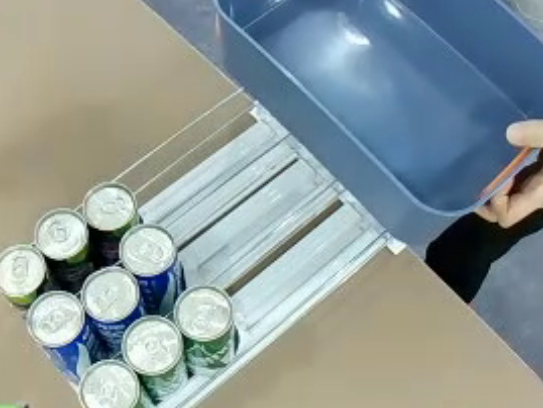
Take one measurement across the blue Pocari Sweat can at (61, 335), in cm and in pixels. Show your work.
Real size ≈ 4.8 cm
Edges: (44, 351), (85, 315)
Size in pixels = √((85 - 44)² + (351 - 315)²) = 55 px
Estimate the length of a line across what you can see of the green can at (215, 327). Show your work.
Real size ≈ 4.5 cm
Edges: (183, 337), (234, 322)
Size in pixels = √((234 - 183)² + (337 - 322)²) = 53 px
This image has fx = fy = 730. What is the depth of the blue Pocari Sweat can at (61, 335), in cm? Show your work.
Distance = focal length × real size / size in pixels = 730 × 4.8 / 55 = 63.7 cm
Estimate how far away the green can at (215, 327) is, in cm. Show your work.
Distance = focal length × real size / size in pixels = 730 × 4.5 / 53 = 62.0 cm
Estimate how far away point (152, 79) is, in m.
0.899
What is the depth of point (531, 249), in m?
1.754
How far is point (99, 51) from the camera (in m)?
0.922
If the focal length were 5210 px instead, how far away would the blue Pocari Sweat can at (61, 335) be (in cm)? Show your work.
Distance = focal length × real size / size in pixels = 5210 × 4.8 / 55 = 454.7 cm
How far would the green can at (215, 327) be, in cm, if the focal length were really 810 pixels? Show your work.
Distance = focal length × real size / size in pixels = 810 × 4.5 / 53 = 68.8 cm
